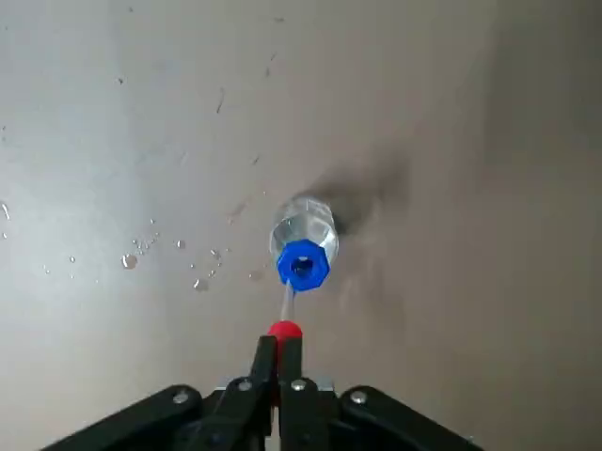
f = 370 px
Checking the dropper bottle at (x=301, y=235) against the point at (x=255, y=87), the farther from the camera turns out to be the point at (x=255, y=87).
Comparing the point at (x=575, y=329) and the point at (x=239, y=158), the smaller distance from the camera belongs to the point at (x=239, y=158).
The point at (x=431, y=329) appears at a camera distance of 0.389 meters.
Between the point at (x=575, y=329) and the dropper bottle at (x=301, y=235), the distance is 0.340 meters.
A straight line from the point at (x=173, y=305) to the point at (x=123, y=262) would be 0.066 meters long.
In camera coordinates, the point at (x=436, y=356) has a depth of 0.401 meters.
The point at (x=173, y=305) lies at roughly 0.376 meters from the camera.
